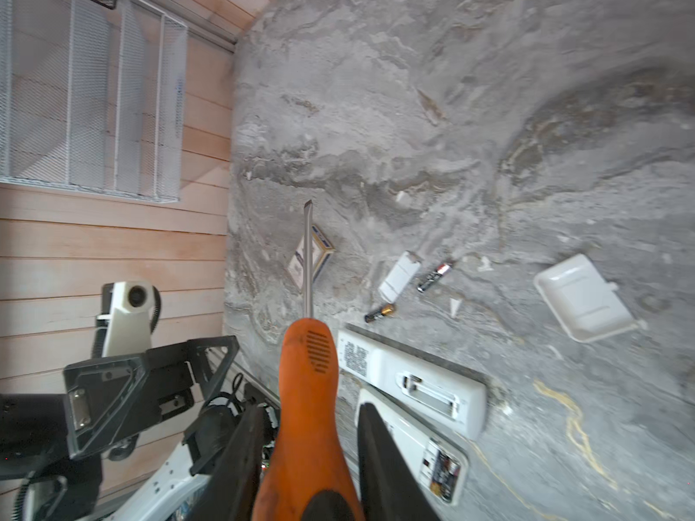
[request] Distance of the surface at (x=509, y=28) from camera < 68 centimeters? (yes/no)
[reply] yes
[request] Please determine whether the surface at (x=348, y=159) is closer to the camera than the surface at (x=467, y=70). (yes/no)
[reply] no
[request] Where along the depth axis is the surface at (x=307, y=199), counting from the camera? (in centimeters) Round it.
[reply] The depth is 48 centimeters.
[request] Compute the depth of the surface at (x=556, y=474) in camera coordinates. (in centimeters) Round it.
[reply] I'd say 26 centimeters.
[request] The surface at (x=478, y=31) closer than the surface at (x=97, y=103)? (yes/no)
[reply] yes
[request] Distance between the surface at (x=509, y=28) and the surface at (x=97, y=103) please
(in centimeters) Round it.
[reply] Straight line: 63 centimeters.
